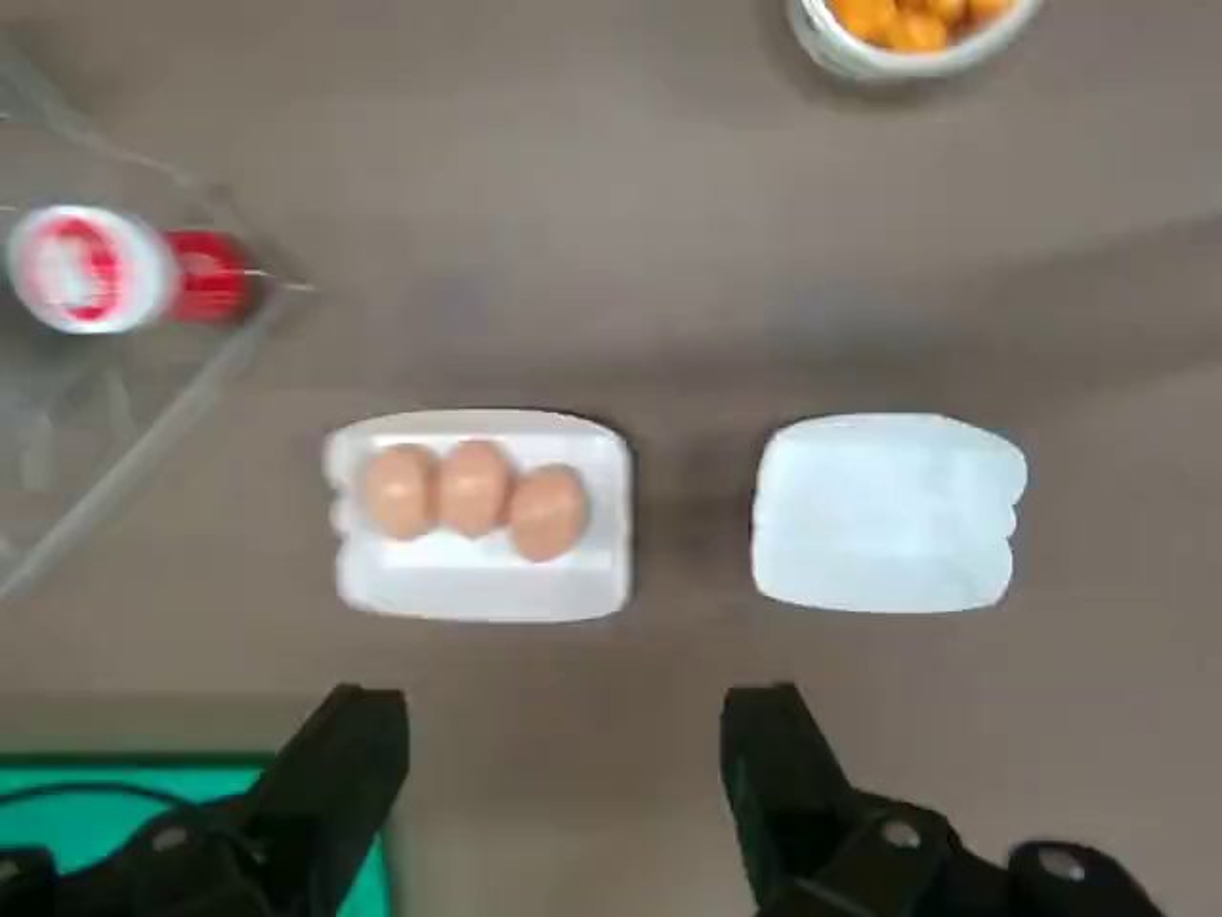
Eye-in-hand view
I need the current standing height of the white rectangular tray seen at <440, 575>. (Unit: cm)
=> 1.8 cm
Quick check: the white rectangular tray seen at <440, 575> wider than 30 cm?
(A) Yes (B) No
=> (B)
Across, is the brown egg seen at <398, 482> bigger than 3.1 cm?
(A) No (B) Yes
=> (B)
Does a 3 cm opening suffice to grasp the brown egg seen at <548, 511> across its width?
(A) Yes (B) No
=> (B)
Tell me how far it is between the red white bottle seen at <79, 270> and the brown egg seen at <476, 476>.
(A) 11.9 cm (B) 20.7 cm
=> (B)
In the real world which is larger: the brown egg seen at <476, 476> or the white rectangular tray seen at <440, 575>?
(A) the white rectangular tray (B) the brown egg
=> (A)
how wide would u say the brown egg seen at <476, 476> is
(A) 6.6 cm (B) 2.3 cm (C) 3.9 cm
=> (C)
